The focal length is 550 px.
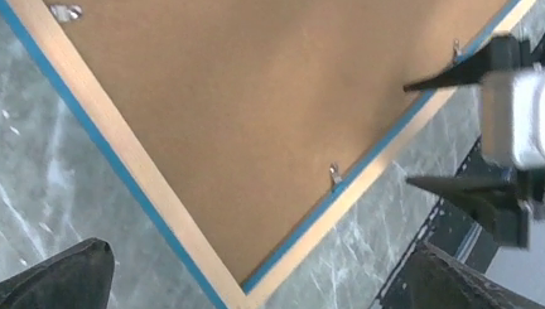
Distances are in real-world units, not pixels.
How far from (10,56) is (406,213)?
33.4 centimetres

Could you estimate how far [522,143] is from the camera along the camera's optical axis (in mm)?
230

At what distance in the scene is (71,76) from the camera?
26.9cm

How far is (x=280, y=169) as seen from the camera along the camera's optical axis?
0.37 m

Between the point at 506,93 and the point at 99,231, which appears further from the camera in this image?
the point at 99,231

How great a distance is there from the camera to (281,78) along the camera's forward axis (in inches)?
14.26

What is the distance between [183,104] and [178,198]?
5.5cm

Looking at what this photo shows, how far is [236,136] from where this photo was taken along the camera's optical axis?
34.3 centimetres

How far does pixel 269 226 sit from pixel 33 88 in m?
0.17

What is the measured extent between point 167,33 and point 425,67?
0.24 meters

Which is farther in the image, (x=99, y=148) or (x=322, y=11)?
(x=322, y=11)

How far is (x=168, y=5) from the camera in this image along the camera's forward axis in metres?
0.31

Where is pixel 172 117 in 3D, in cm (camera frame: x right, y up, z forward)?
(-5.7, 2.1, 31.4)

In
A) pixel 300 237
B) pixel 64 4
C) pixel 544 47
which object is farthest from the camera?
pixel 544 47

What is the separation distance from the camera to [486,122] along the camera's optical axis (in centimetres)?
25.2

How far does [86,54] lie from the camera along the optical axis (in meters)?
0.28

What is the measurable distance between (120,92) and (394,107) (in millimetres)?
226

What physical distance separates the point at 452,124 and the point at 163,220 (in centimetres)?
30.8

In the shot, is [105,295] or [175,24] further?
[175,24]

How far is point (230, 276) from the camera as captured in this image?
0.34 metres

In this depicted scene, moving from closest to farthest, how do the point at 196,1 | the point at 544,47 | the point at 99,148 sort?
the point at 99,148, the point at 196,1, the point at 544,47

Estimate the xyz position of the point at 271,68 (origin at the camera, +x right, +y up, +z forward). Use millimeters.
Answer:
(0, 55, 357)

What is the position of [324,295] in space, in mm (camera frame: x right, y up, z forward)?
(41, -110, 418)
